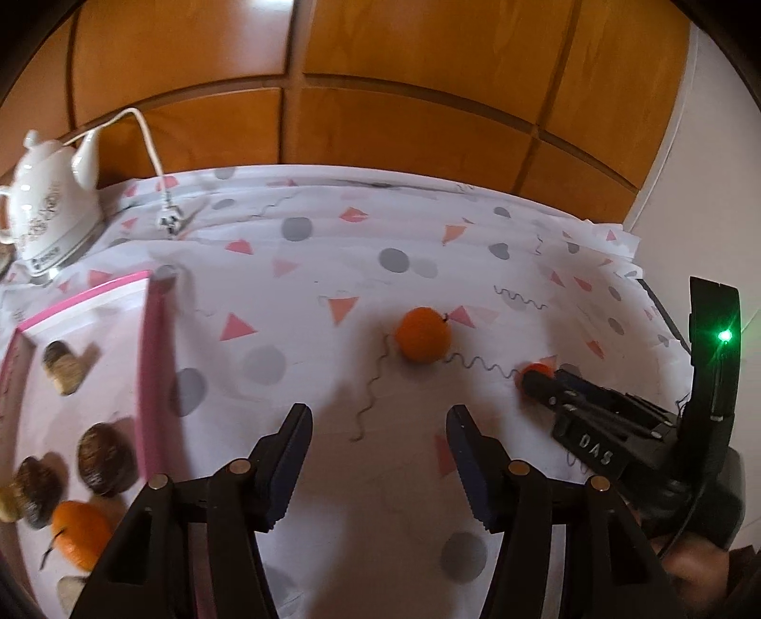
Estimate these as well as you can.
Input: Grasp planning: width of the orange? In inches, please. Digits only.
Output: 1.4
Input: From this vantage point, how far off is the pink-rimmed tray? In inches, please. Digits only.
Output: 5.5
